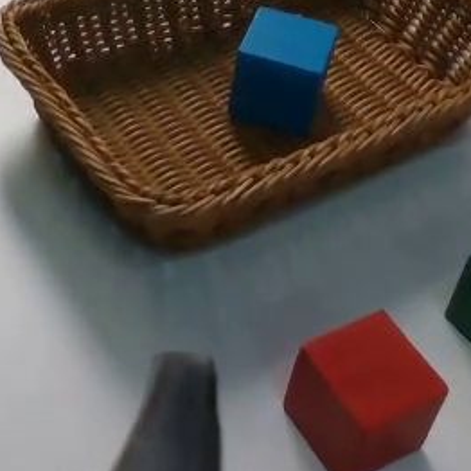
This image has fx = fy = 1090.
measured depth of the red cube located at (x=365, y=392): 48.5 cm
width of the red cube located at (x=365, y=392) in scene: 6.7 cm
